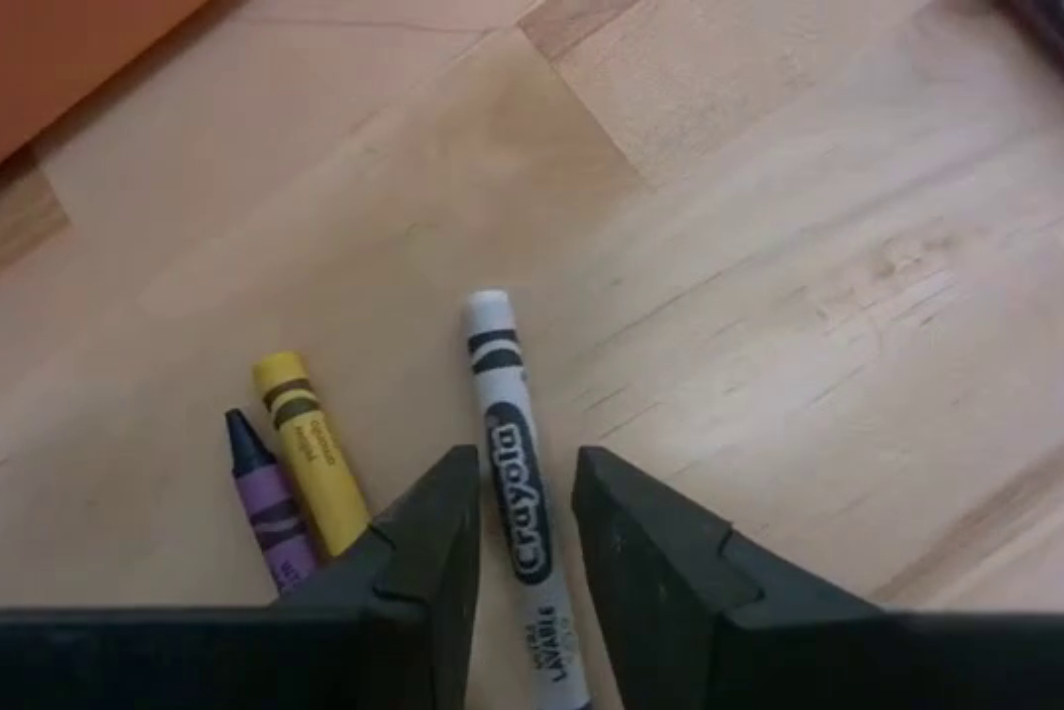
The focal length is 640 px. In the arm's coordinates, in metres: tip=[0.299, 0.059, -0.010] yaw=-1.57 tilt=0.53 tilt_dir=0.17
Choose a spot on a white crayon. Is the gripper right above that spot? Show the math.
White crayon: at (516, 476)
Going straight down, the gripper lands at: (532, 474)
Gap right in the picture ≈ -0.003 m
Gap up in the picture ≈ 0.000 m
Picture right, in the arm's axes = (cos(yaw), sin(yaw)) = (cos(-1.57), sin(-1.57)) = (0.001, -1.000)
Picture up, in the arm's axes = (-sin(yaw), cos(yaw)) = (1.000, 0.001)
Move = gap right * picture right + gap up * picture up = -0.003 * (0.001, -1.000) + 0.000 * (1.000, 0.001) = (0.000, 0.003) m
Target = tip + move = (0.299, 0.059) + (0.000, 0.003) = (0.299, 0.062) m
Distance to move = sqrt(0.000^2 + 0.003^2) = 0.003 m
Lined up (within 0.02 m)? 0.003 < 0.02, so yes
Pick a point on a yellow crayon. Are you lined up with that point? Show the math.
Yellow crayon: at (310, 447)
Going straight down, the gripper lands at: (532, 474)
Gap right in the picture ≈ -0.038 m
Gap up in the picture ≈ 0.005 m
Picture right, in the arm's axes = (cos(yaw), sin(yaw)) = (cos(-1.57), sin(-1.57)) = (0.001, -1.000)
Picture up, in the arm's axes = (-sin(yaw), cos(yaw)) = (1.000, 0.001)
Move = gap right * picture right + gap up * picture up = -0.038 * (0.001, -1.000) + 0.005 * (1.000, 0.001) = (0.005, 0.038) m
Target = tip + move = (0.299, 0.059) + (0.005, 0.038) = (0.304, 0.097) m
Distance to move = sqrt(0.005^2 + 0.038^2) = 0.038 m
Lined up (within 0.02 m)? 0.038 >= 0.02, so no
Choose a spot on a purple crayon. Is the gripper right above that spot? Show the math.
Purple crayon: at (264, 504)
Going straight down, the gripper lands at: (532, 474)
Gap right in the picture ≈ -0.046 m
Gap up in the picture ≈ -0.005 m
Picture right, in the arm's axes = (cos(yaw), sin(yaw)) = (cos(-1.57), sin(-1.57)) = (0.001, -1.000)
Picture up, in the arm's axes = (-sin(yaw), cos(yaw)) = (1.000, 0.001)
Move = gap right * picture right + gap up * picture up = -0.046 * (0.001, -1.000) + (-0.005) * (1.000, 0.001) = (-0.005, 0.046) m
Target = tip + move = (0.299, 0.059) + (-0.005, 0.046) = (0.294, 0.105) m
Distance to move = sqrt((-0.005)^2 + 0.046^2) = 0.046 m
Lined up (within 0.02 m)? 0.046 >= 0.02, so no
